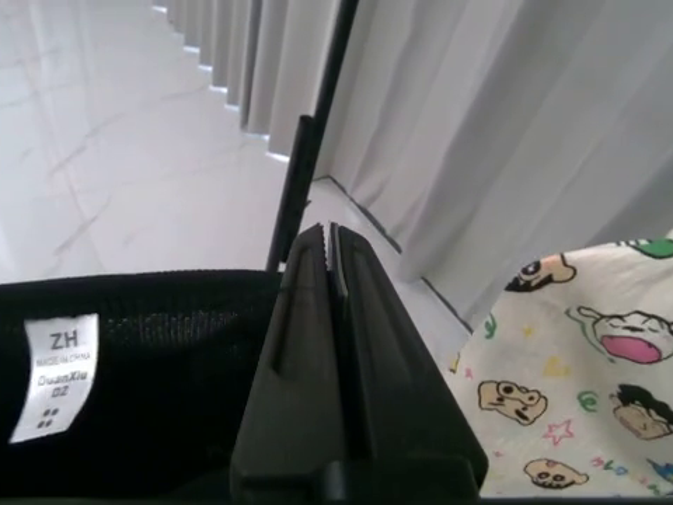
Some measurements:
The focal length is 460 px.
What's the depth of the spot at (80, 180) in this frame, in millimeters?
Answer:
Estimated at 1444 mm.
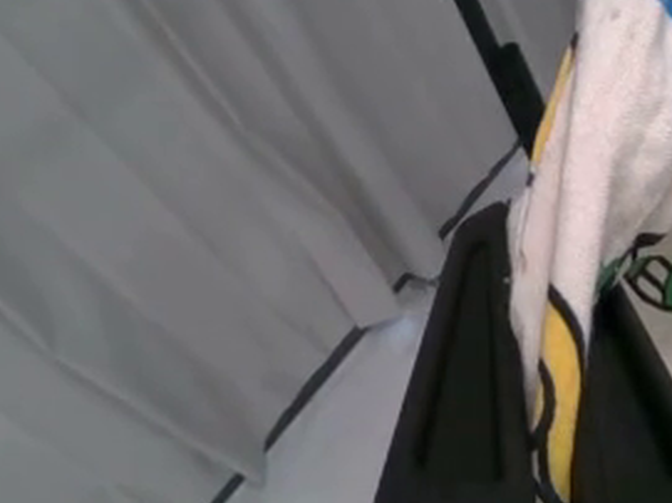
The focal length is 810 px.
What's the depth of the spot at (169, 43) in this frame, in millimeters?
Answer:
Estimated at 1282 mm.
